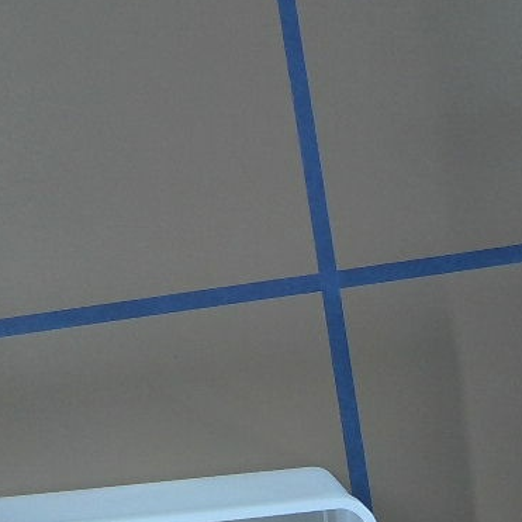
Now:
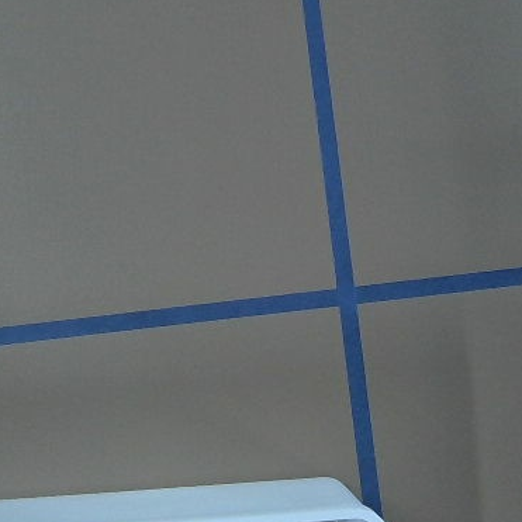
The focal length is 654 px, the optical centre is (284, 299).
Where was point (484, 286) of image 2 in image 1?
[470, 267]
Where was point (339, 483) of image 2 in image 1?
[327, 472]
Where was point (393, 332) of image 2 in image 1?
[378, 317]
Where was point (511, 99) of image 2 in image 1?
[492, 74]
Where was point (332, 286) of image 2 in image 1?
[314, 270]
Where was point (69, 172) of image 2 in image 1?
[41, 161]
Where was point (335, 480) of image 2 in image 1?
[323, 470]
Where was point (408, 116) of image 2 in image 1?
[388, 94]
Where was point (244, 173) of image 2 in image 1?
[221, 158]
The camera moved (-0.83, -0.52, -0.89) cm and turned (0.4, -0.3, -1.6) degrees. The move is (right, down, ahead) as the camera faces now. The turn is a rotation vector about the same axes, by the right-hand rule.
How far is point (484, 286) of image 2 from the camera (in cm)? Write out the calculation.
Same point in image 1: (470, 267)
Lens distortion: small
Without the rotation = (470, 267) rotated by (-0.4, 0.3, 1.6) degrees = (474, 277)
Shift in x = 474 - 484 = -10 px
Pixels from centre = 474 - 284 = 190 px
Depth = (focal length * move right - pixels from centre * move ahead) / shift = (654 * (-0.83) - 190 * (-0.89)) / (-10) = (-542.82 - (-169.1)) / (-10) = -373.72 / (-10) = 37.4 cm
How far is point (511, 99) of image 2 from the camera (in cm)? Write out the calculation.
Same point in image 1: (492, 74)
Lens distortion: small
Without the rotation = (492, 74) rotated by (-0.4, 0.3, 1.6) degrees = (501, 85)
Shift in y = 85 - 99 = -14 px
Pixels from centre = 85 - 299 = -214 px
Depth = (focal length * move down - pixels from centre * move ahead) / shift = (654 * (-0.52) - (-214) * (-0.89)) / (-14) = (-340.08 - 190.46) / (-14) = -530.54 / (-14) = 37.9 cm
